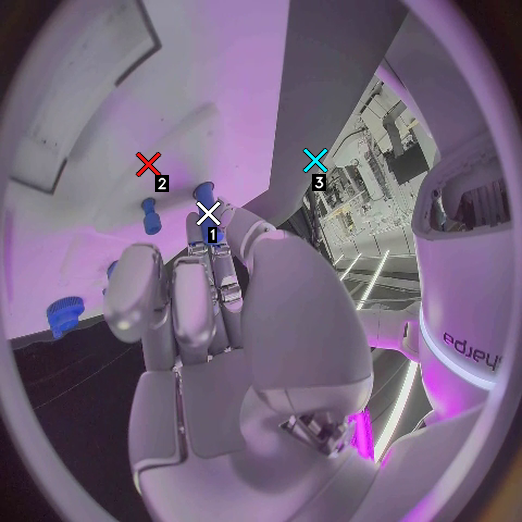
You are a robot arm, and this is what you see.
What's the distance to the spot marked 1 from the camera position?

about 4.8 inches

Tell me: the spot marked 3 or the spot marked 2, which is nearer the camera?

the spot marked 2

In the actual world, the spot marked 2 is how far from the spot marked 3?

about 10.5 inches

